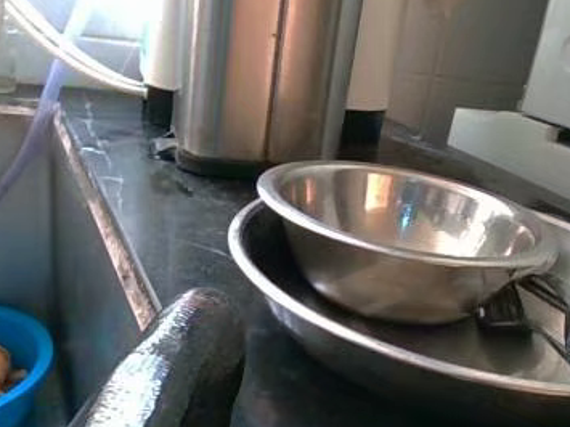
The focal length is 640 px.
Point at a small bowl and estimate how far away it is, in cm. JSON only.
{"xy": [450, 241], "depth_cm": 27.9}
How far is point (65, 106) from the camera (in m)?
0.474
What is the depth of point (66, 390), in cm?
47.1
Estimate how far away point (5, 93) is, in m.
0.487
